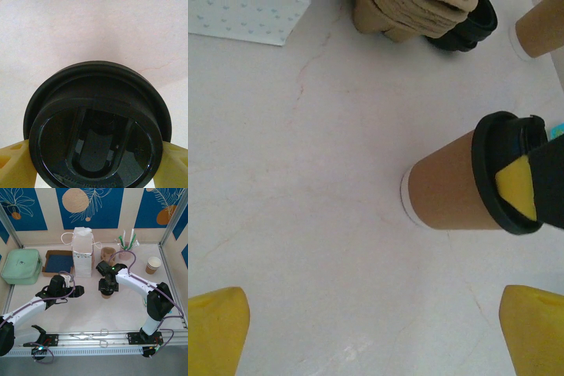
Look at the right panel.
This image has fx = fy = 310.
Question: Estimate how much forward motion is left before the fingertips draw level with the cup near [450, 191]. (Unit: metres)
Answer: About 0.127m.

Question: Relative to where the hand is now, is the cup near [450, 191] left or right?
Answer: Right, I think.

